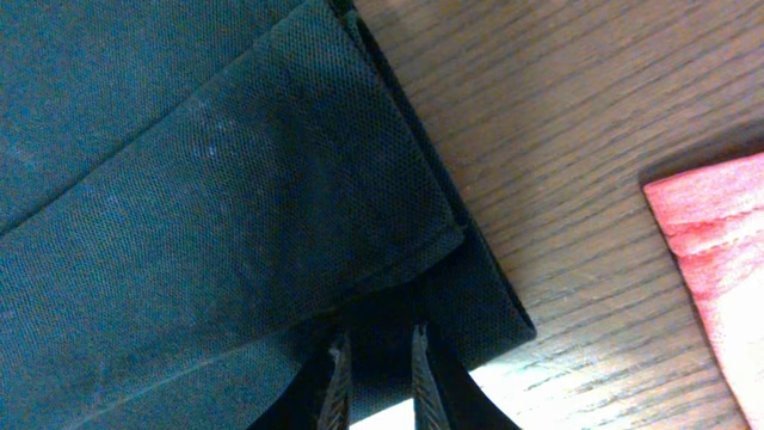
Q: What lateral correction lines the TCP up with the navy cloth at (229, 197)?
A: Should be 39 millimeters to the left.
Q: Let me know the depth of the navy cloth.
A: Depth: 101 millimeters.
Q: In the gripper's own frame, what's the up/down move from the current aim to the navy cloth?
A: 33 millimeters up in the tool frame.
